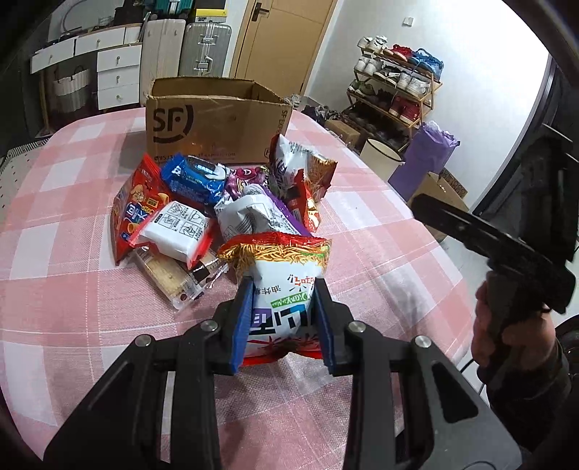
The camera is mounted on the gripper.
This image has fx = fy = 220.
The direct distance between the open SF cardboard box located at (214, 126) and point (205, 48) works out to 73 inches.
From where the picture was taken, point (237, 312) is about 3 inches away.
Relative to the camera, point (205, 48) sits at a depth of 54 inches.
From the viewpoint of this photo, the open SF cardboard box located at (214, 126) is 12 inches away.
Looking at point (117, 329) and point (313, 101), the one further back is point (313, 101).
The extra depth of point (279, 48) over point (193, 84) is 69 inches.
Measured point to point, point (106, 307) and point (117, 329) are 1 inch apart.
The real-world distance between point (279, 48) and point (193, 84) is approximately 103 inches.
